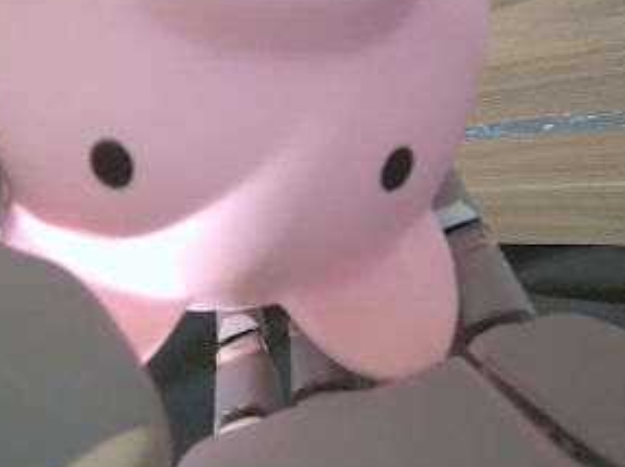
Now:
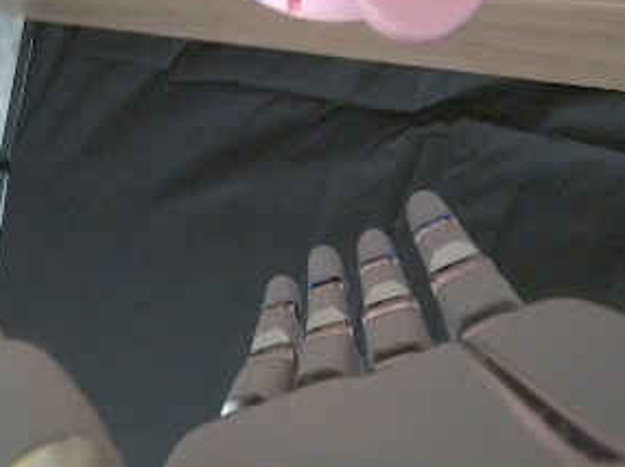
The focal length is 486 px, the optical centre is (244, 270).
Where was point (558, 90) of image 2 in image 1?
[518, 250]
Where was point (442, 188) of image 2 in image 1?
hidden
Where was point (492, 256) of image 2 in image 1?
hidden
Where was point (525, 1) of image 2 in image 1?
[468, 189]
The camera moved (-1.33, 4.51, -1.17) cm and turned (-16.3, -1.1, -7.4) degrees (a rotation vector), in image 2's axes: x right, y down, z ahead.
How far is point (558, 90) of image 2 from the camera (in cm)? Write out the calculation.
Same point in image 1: (518, 250)
Lens distortion: small, but non-square pixels can throw off triangulation
Depth by eye ≈ 49.0 cm
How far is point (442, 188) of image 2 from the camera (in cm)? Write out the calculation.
Same point in image 1: hidden, so can't triangulate
Depth by eye ≈ 54.2 cm
